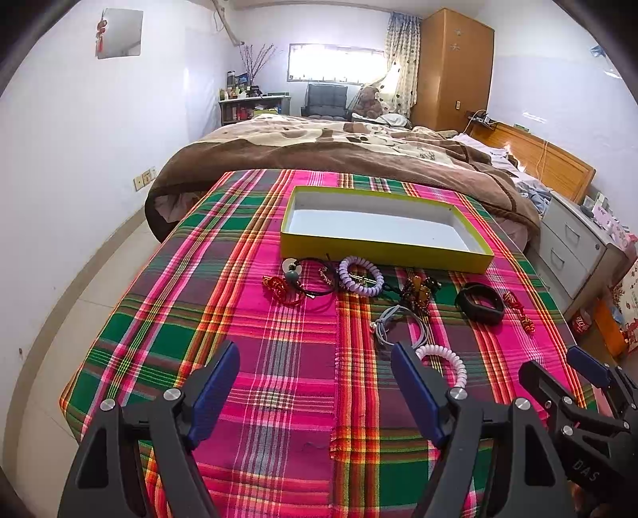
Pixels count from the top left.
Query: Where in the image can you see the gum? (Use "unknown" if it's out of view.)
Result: unknown
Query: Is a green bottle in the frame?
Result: No
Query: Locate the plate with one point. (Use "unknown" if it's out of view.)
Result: unknown
